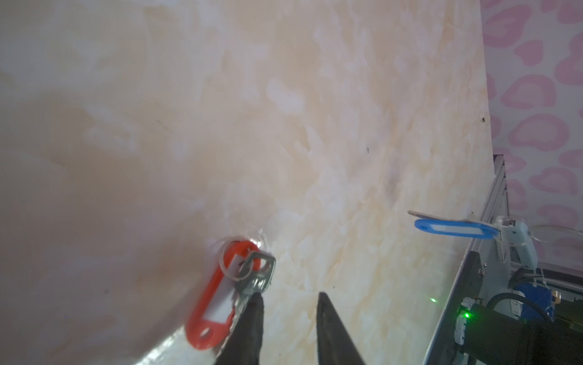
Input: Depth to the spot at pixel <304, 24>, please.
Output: Around 12.4 cm.
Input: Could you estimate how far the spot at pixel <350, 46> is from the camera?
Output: Looks like 14.9 cm.
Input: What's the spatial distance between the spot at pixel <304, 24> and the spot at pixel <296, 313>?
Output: I get 16.1 cm.
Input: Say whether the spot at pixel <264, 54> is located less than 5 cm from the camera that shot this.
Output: nope
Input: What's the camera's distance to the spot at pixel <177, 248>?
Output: Roughly 9.2 cm.
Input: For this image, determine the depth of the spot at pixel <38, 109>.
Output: I'd estimate 6.5 cm.
